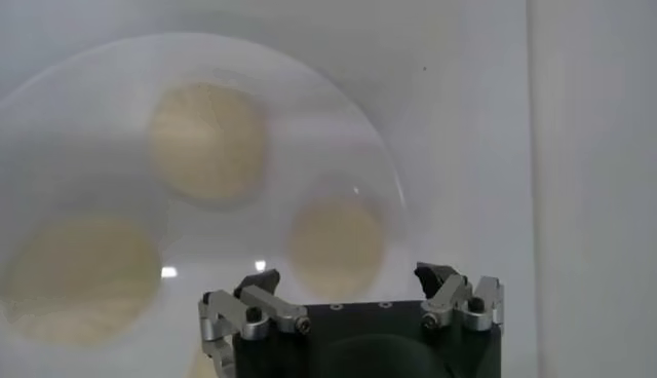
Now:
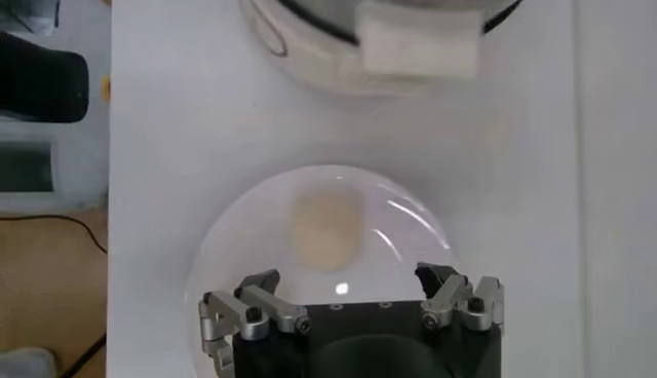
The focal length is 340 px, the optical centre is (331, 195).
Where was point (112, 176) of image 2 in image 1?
out of view
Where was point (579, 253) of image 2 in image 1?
[530, 181]
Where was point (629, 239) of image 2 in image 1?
[574, 167]
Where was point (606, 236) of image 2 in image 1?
[554, 163]
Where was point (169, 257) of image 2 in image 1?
out of view
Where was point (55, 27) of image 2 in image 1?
out of view
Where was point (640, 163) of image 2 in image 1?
[583, 85]
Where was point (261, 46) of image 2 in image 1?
out of view
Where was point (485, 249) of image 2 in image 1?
[433, 174]
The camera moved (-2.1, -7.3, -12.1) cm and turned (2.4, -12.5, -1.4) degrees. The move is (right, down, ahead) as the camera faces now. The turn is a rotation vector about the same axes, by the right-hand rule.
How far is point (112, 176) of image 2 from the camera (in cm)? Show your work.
Match in image 1: out of view, so can't triangulate
Estimated depth ≈ 35.9 cm
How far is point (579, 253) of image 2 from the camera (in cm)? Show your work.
Match in image 1: (530, 181)
Lens distortion: small
Corrected for the turn = (530, 181) rotated by (-2.4, 12.5, 1.4) degrees = (646, 201)
Parallax in x = 646 − 579 = 67 px
Pixels from centre = 646 − 331 = 315 px
Depth = (focal length × move right − pixels from centre × move ahead) ÷ parallax = (340 × (-2.1) − 315 × (-12.1)) ÷ 67 = (-714 − (-3811.5)) ÷ 67 = 3097.5 ÷ 67 = 46.2 cm
